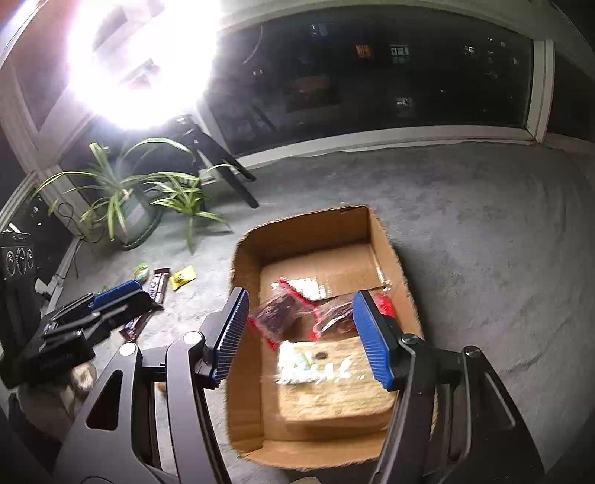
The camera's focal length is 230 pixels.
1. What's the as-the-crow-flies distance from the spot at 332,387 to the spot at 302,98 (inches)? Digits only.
19.0
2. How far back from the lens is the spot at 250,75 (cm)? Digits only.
37.2
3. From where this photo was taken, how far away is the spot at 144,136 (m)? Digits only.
0.348
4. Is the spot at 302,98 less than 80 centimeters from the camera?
yes
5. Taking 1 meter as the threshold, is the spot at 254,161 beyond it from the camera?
no
